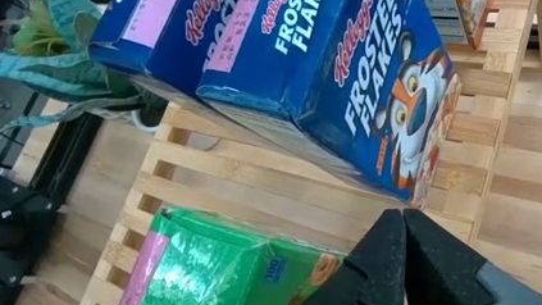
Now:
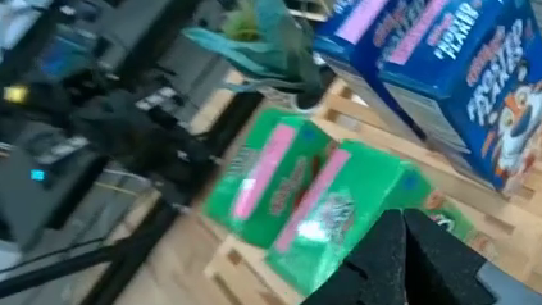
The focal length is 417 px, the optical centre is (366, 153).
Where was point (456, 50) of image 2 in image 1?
[306, 36]
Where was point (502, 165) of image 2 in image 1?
[405, 173]
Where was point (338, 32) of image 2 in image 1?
[125, 32]
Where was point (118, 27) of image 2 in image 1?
out of view
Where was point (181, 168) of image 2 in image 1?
[7, 231]
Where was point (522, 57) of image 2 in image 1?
[402, 27]
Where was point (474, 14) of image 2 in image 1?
out of view
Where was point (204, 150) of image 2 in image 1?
[37, 199]
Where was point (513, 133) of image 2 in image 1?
[409, 130]
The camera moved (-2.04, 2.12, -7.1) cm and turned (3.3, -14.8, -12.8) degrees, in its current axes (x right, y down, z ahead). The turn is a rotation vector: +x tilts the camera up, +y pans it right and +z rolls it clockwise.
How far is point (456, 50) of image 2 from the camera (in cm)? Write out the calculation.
In image 1: (306, 36)
Lens distortion: small
Without the rotation = (306, 36) rotated by (-3.3, 14.8, 12.8) degrees = (438, 63)
Shift in x = 438 - 456 = -18 px
Pixels from centre = 438 - 366 = 72 px
Depth = (focal length * move right - pixels from centre * move ahead) / shift = (417 * (-2.04) - 72 * (-7.1)) / (-18) = (-850.68 - (-511.2)) / (-18) = -339.48 / (-18) = 18.9 cm
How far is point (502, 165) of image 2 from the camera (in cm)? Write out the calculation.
In image 1: (405, 173)
Lens distortion: small
Without the rotation = (405, 173) rotated by (-3.3, 14.8, 12.8) degrees = (510, 220)
Shift in y = 220 - 165 = 55 px
Pixels from centre = 220 - 153 = 67 px
Depth = (focal length * move down - pixels from centre * move ahead) / shift = (417 * 2.12 - 67 * (-7.1)) / 55 = (884.04 - (-475.7)) / 55 = 1359.74 / 55 = 24.7 cm
